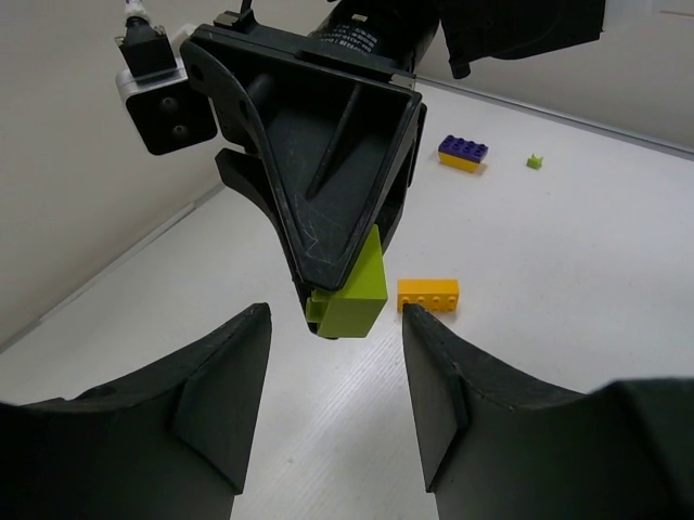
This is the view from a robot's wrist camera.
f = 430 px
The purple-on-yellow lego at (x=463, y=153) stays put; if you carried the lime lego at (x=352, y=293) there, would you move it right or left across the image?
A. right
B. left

A.

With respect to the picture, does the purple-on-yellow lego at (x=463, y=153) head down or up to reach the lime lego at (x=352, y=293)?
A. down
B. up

A.

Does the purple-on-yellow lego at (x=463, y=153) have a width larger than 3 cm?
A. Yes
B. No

A.

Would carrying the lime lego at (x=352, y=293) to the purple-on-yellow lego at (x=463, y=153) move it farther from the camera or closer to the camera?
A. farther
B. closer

A.

